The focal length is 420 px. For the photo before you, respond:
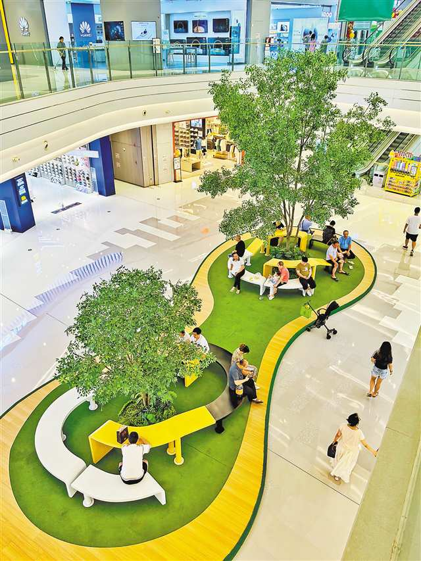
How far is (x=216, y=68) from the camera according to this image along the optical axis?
15656 millimetres

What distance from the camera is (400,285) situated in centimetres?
1050

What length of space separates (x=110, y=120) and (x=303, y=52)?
635 centimetres

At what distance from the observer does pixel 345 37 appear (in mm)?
23219

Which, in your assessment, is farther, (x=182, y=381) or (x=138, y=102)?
(x=138, y=102)

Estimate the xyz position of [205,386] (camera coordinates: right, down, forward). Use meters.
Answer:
(-0.09, 1.83, 7.23)

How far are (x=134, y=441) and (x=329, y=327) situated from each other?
515 centimetres

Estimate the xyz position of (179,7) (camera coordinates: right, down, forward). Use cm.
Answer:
(-205, -1789, 2748)

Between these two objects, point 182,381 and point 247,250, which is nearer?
point 182,381

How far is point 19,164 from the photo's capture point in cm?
851

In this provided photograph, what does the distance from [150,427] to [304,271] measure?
5315 millimetres

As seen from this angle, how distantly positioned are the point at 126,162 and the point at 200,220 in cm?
531

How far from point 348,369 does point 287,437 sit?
2.05m

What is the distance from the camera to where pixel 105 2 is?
17922mm

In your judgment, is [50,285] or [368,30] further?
[368,30]

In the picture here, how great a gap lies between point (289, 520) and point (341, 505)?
0.72 metres

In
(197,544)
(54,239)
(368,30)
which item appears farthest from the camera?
(368,30)

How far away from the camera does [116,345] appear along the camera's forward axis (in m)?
4.93

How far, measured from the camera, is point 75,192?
1683cm

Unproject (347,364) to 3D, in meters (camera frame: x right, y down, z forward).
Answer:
(2.55, 1.56, 7.81)

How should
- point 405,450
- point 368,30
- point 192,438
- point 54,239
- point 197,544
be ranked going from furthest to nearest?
point 368,30, point 54,239, point 192,438, point 197,544, point 405,450

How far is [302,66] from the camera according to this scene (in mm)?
8422

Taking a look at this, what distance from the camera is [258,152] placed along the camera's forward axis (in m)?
8.34
